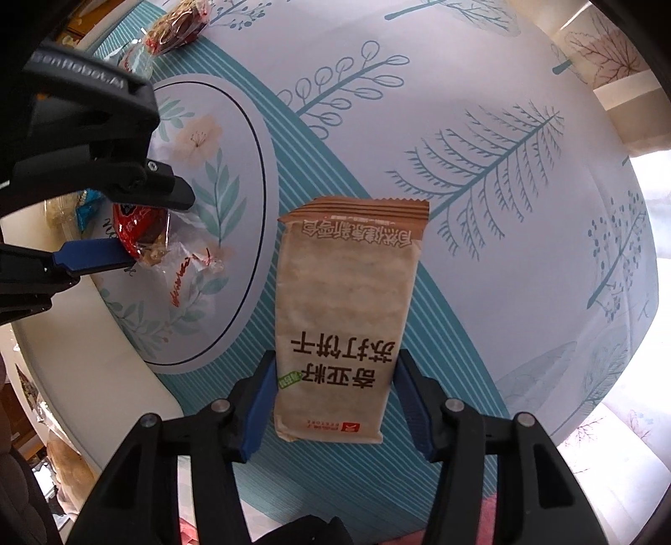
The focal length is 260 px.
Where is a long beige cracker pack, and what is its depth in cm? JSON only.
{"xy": [348, 302], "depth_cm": 10.4}
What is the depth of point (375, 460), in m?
0.140
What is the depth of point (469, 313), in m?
0.118
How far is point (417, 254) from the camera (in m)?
0.100
